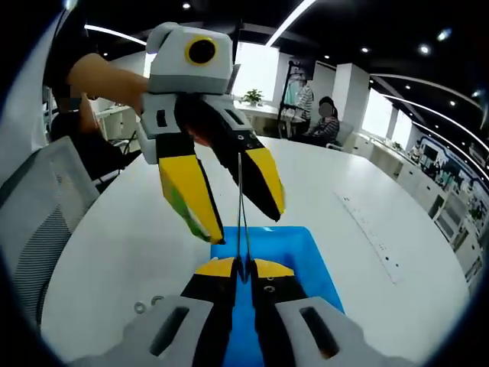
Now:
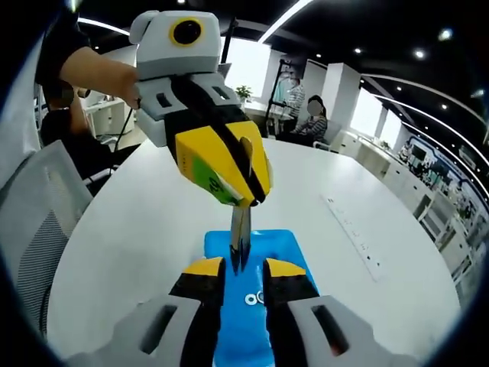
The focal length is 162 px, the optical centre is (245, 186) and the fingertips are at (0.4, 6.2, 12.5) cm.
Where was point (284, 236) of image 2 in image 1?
[300, 234]
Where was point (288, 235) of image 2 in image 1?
[304, 232]
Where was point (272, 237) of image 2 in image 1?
[286, 234]
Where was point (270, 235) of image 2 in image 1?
[284, 232]
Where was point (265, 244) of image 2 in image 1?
[279, 241]
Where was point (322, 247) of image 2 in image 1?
[339, 246]
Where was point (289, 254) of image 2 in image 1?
[306, 253]
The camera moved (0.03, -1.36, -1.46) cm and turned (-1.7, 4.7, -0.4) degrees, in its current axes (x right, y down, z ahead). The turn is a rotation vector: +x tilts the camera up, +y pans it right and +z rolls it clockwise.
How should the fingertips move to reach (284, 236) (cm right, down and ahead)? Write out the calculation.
Same point in image 1: (300, 234)
Lens distortion: small
Corrected for the turn = (300, 234) rotated by (1.7, -4.7, 0.4) degrees = (285, 228)
Shift in y = 228 − 236 = -8 px, too small to triangulate
Estimated depth ≈ 21.8 cm
Right of the camera ≈ 5.6 cm
Down from the camera ≈ 7.1 cm
Offset = (right, down, depth) − fingertips = (5.6, 7.1, 21.8) − (0.4, 6.2, 12.5) = (5.2, 0.9, 9.3) cm
Would the fingertips close on that exact spot? no
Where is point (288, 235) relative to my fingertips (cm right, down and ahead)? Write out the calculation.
Same point in image 1: (304, 232)
Lens distortion: small
Corrected for the turn = (304, 232) rotated by (1.7, -4.7, 0.4) degrees = (289, 226)
Shift in y = 226 − 235 = -9 px, too small to triangulate
Estimated depth ≈ 21.6 cm
Right of the camera ≈ 6.1 cm
Down from the camera ≈ 6.8 cm
Offset = (right, down, depth) − fingertips = (6.1, 6.8, 21.6) − (0.4, 6.2, 12.5) = (5.7, 0.6, 9.1) cm
Would the fingertips close on that exact spot? no
